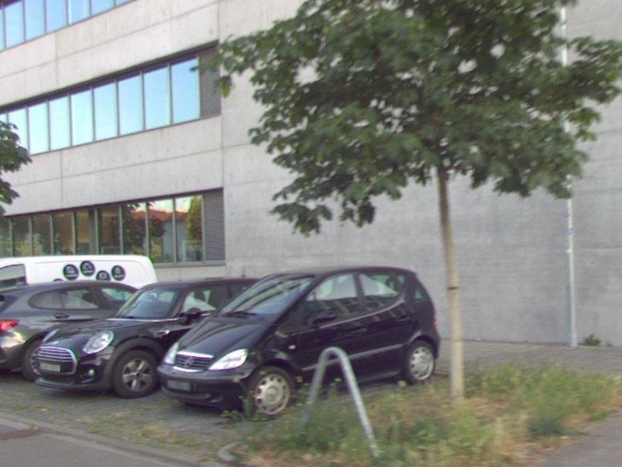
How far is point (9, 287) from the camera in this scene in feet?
41.2

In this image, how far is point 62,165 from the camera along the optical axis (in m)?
24.1

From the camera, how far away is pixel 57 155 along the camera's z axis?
79.8 ft

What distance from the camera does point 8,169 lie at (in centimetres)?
1664

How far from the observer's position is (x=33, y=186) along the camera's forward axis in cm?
2524

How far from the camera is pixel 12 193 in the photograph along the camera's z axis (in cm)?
1724

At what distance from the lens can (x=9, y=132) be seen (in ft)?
57.2

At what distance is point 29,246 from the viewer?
94.4 feet

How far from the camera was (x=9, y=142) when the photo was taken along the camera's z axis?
17.5m
